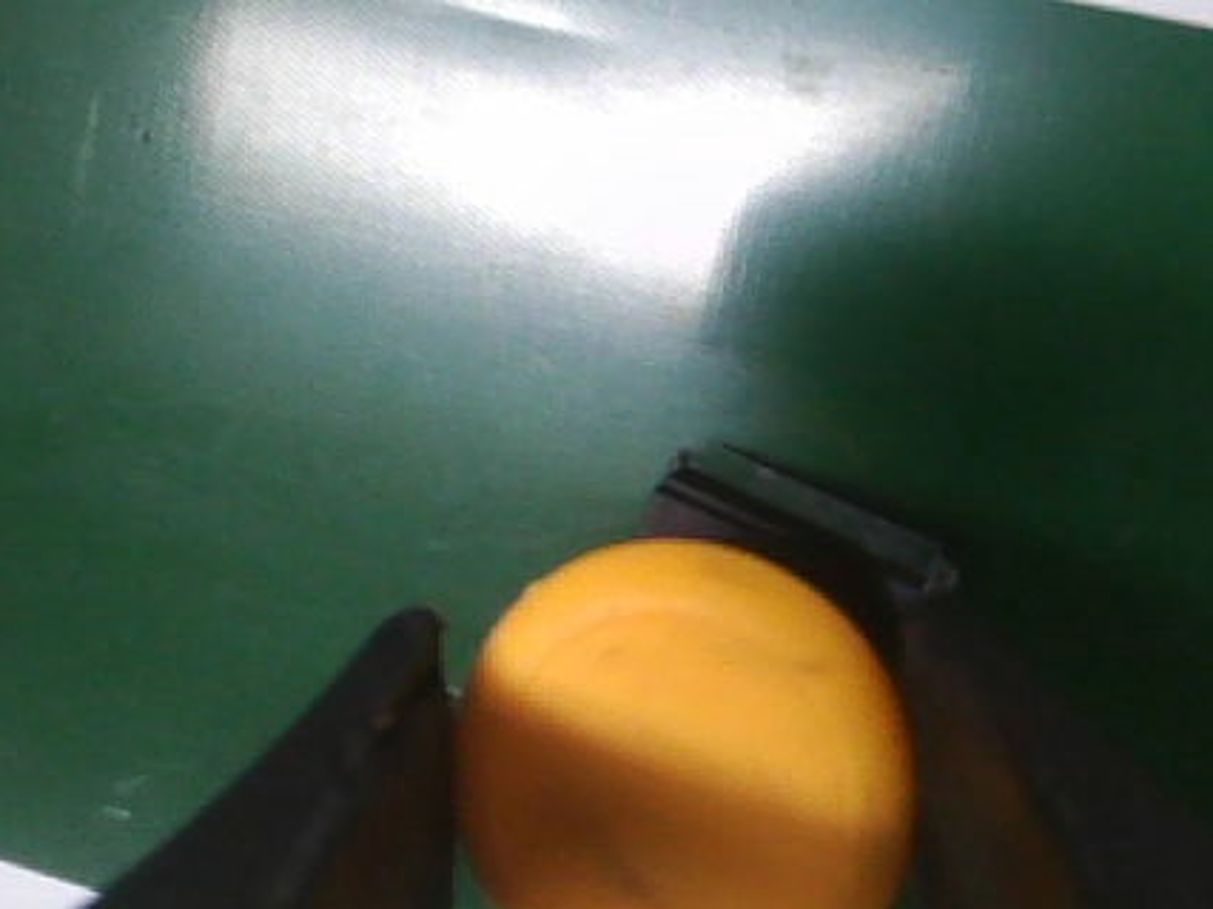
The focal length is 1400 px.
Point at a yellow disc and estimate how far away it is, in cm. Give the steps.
Pixel: (687, 762)
Edges: (459, 780), (909, 780)
Size in the image = 909 − 459 = 450 px
Real size ≈ 3.4 cm
Distance from the camera = focal length × real size ÷ size in the image = 1400 × 3.4 ÷ 450 = 10.6 cm
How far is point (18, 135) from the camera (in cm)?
20.1
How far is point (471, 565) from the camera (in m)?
0.191
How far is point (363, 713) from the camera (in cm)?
9.4
